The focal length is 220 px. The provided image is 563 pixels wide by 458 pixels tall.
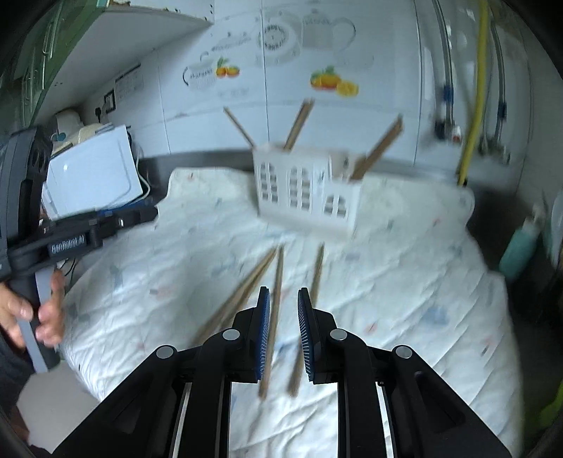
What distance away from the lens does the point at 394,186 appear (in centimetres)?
39.2

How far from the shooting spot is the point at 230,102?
0.429 m

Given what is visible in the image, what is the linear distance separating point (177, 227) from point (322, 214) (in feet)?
0.965

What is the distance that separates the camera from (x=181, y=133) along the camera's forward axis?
51.4 cm

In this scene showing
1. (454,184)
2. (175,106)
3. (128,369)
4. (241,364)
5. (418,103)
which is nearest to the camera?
(241,364)

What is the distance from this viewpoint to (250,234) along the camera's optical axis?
0.388 metres

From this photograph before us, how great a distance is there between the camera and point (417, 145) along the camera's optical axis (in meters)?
0.356

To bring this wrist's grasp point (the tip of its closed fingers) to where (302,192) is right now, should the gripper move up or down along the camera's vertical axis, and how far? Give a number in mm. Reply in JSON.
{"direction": "up", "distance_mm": 115}

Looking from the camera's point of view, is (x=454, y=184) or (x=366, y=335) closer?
(x=366, y=335)

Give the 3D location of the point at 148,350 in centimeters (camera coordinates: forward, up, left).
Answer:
(20.4, -13.5, 16.2)

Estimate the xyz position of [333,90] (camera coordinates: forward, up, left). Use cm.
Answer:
(35.3, 30.1, -10.6)

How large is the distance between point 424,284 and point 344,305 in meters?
0.135

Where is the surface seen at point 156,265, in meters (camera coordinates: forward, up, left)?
(0.329, -0.043, 0.215)

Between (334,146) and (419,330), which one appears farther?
(334,146)

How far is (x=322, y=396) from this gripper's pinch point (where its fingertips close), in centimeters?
12.7

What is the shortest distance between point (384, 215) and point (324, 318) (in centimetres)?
39.0

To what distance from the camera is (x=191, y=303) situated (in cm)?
26.6

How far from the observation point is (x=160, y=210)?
498 mm

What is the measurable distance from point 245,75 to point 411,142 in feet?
1.273

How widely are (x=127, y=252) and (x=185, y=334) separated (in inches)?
9.96

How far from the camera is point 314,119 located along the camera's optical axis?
403mm

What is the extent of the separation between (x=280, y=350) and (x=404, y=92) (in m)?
0.485

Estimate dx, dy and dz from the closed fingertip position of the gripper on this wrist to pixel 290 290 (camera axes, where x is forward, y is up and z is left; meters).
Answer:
(0.152, -0.030, -0.012)

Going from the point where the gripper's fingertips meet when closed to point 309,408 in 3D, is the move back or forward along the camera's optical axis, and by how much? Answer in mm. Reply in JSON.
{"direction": "forward", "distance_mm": 29}

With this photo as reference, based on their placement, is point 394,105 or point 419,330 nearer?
point 419,330

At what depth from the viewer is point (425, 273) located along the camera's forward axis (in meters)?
0.281

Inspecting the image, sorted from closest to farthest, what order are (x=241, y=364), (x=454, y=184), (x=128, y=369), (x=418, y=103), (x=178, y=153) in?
(x=241, y=364) < (x=128, y=369) < (x=418, y=103) < (x=454, y=184) < (x=178, y=153)
